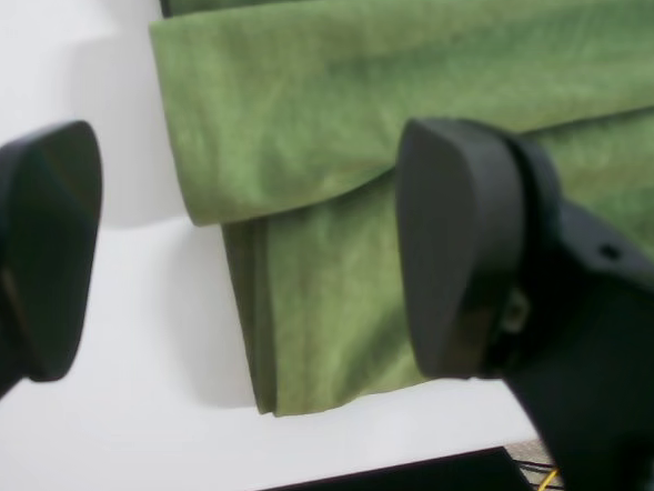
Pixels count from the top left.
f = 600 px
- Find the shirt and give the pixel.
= (541, 44)
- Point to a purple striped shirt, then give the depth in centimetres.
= not in the image
